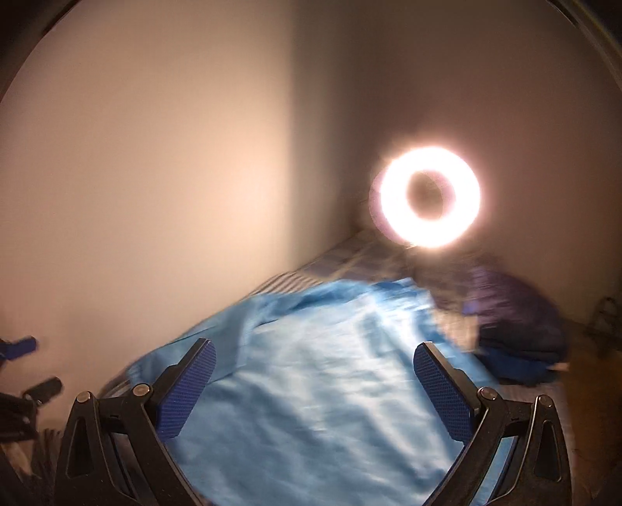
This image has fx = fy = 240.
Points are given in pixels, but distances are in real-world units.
Euclidean pixel <295, 313>–pixel <335, 96>: 794 millimetres
pixel <324, 306> vs pixel <193, 298> nearer: Pixel <193, 298>
pixel <335, 96> z-depth: 740 millimetres
